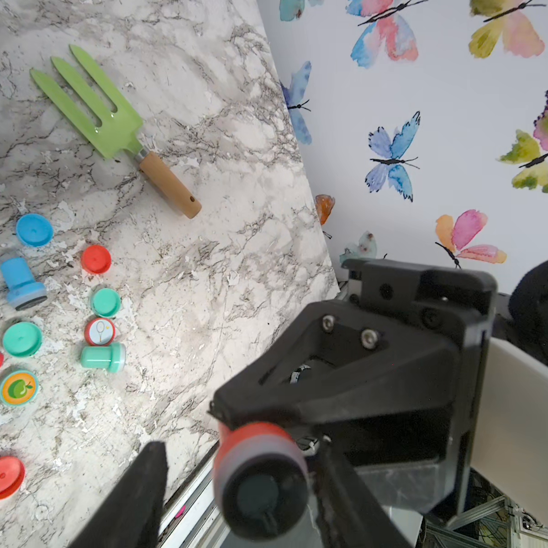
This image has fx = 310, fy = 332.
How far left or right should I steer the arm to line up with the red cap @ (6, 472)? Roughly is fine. 18 cm left.
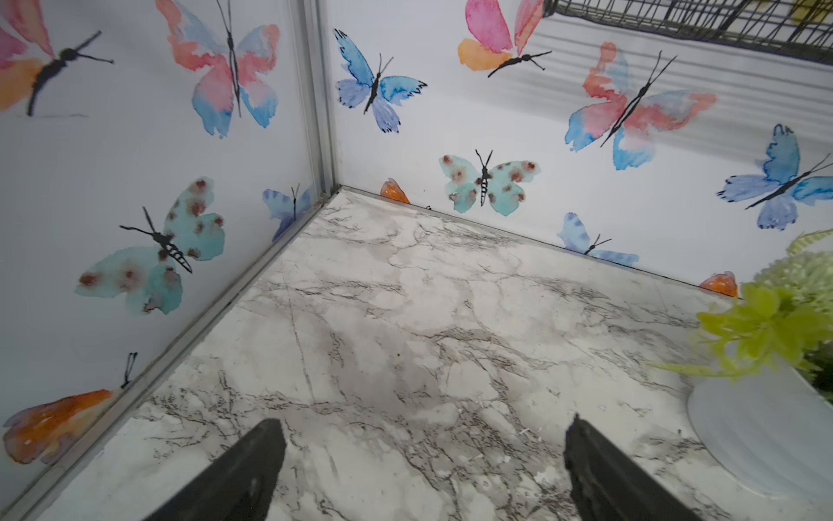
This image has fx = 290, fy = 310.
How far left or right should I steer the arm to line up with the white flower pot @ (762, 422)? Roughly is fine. 26 cm right.
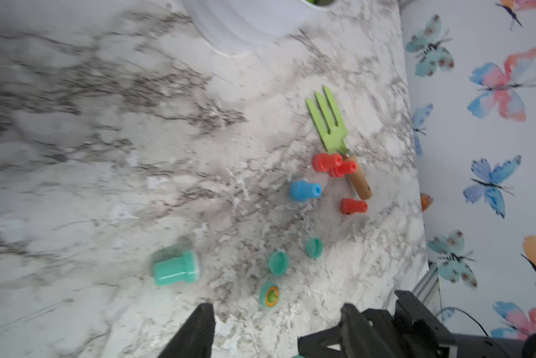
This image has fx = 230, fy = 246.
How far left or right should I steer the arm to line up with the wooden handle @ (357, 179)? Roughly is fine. 14 cm right.
